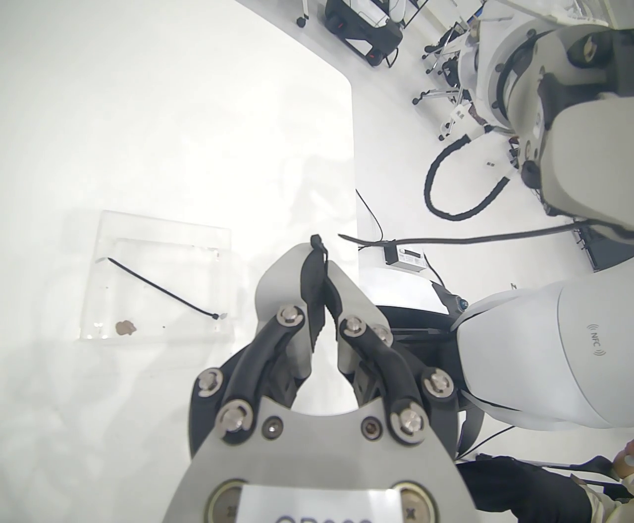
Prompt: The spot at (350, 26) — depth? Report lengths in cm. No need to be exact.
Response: 180 centimetres

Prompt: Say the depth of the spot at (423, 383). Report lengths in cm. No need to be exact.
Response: 7 centimetres

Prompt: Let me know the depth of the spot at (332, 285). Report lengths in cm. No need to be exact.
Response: 11 centimetres

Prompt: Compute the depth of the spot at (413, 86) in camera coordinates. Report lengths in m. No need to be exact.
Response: 2.46 metres

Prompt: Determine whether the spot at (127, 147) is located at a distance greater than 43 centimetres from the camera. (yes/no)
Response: no

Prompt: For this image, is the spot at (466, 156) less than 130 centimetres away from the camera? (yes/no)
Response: no

